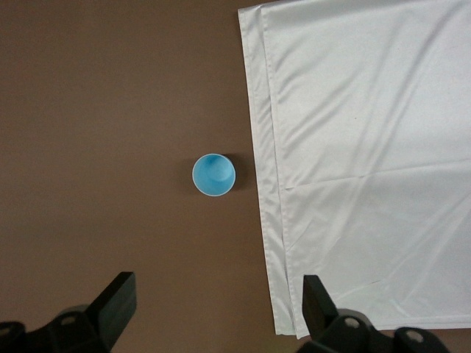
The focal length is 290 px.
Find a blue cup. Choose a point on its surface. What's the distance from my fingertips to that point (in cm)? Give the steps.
Where the fingertips would meet: at (219, 287), depth ≈ 16.4 cm
Blue cup: at (213, 170), depth ≈ 58.2 cm
Ahead = object depth - fingertip depth = 58.2 - 16.4 = 41.8 cm
Right of the fingertips ≈ -3.9 cm
Down from the fingertips ≈ -8.0 cm
Total distance = sqrt(ahead^2 + right^2 + down^2) = sqrt(41.8^2 + (-3.9)^2 + (-8.0)^2) = 42.7 cm
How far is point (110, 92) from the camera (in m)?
0.57
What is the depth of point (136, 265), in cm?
63.5
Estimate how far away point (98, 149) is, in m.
0.59
